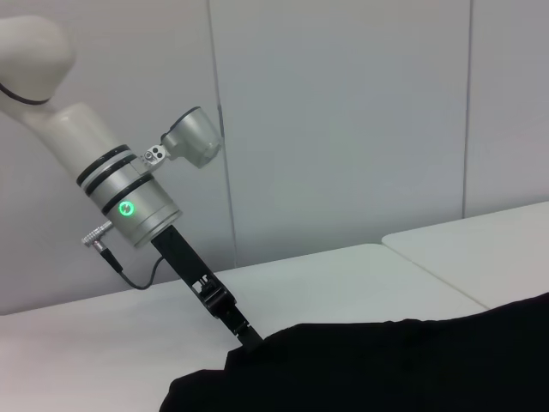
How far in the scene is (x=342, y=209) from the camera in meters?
0.845

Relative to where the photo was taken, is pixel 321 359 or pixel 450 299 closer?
pixel 321 359

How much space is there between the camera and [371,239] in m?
0.874

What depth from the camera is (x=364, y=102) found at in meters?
0.796

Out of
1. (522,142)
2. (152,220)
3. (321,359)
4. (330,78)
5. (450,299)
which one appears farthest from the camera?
(522,142)

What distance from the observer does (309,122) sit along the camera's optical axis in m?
0.784

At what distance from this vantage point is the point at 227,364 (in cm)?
51.5

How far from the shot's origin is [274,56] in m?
0.740

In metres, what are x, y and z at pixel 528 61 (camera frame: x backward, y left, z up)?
(-0.846, -0.401, 0.236)

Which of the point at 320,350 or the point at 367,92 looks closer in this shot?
the point at 320,350

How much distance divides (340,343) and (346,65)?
1.392 feet

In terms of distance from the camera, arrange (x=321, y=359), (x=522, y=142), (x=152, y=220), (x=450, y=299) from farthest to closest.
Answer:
(x=522, y=142) → (x=450, y=299) → (x=321, y=359) → (x=152, y=220)

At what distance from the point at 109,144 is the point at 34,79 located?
0.074 m

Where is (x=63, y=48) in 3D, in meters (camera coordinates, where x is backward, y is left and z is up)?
(-0.416, 0.172, 0.126)

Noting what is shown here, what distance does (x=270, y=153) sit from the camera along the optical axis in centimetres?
78.4

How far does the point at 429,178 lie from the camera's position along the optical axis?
86.6 cm

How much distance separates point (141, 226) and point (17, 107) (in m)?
0.139

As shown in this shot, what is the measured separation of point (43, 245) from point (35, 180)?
3.62 inches

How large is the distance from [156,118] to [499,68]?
542 millimetres

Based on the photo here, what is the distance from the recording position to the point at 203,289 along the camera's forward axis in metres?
0.459

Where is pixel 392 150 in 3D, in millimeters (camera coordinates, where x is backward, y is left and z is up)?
(-834, -181, 92)

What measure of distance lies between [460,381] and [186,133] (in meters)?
0.328

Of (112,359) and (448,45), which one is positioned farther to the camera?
(448,45)
